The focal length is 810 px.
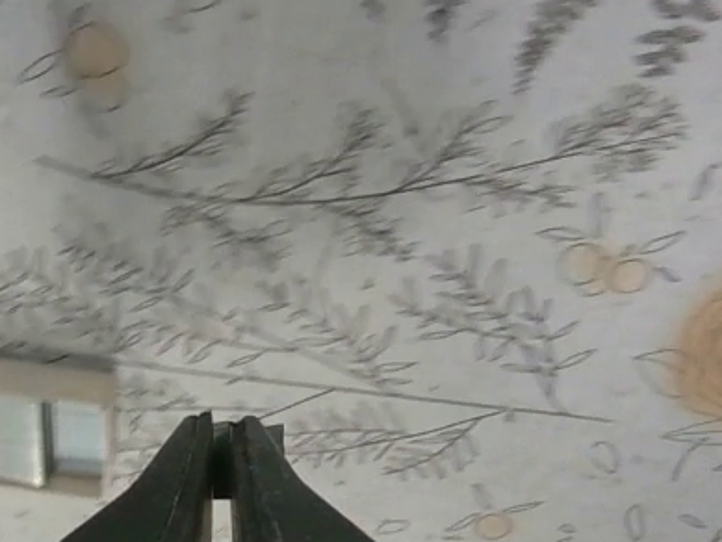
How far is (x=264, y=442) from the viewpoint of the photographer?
0.411 ft

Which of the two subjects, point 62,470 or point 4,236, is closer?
point 4,236

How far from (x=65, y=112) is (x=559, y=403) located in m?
0.126

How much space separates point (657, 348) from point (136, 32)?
0.127 meters

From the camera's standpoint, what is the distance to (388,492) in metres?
0.204

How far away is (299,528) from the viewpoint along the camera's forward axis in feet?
0.290

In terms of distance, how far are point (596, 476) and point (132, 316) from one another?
0.118 m

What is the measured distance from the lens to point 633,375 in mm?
189

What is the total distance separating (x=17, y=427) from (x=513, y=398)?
114 mm

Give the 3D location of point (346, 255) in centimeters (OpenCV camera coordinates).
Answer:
(-0.4, -0.3, 17.0)

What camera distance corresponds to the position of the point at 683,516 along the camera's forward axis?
21.2 cm

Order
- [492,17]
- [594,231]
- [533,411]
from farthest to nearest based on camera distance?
[533,411]
[594,231]
[492,17]

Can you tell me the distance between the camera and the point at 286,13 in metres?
0.146

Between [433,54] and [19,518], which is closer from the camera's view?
[433,54]

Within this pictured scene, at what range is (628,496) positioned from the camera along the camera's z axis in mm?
208

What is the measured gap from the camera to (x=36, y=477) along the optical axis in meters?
0.179

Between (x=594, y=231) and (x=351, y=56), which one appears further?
(x=594, y=231)

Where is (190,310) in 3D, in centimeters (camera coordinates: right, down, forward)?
(-3.8, 0.9, 17.4)

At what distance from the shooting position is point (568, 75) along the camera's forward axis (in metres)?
0.155

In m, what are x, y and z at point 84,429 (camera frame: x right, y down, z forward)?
(-0.065, 0.037, 0.181)

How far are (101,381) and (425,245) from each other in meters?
0.080

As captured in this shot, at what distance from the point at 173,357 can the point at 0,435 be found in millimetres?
45

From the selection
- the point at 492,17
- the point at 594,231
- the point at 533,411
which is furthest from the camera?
the point at 533,411
